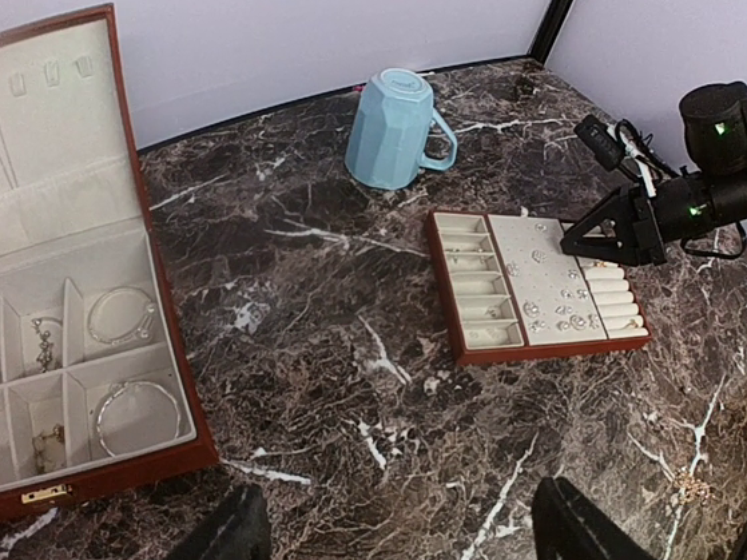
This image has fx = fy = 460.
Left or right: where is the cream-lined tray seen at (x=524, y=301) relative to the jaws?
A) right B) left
A
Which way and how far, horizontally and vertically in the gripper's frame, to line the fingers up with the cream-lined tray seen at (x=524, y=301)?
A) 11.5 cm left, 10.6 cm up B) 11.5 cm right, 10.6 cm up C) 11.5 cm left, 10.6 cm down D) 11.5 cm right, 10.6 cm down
D
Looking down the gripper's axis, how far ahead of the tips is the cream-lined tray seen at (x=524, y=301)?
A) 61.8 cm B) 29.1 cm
B
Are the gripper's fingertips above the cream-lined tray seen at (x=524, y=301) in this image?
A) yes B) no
B
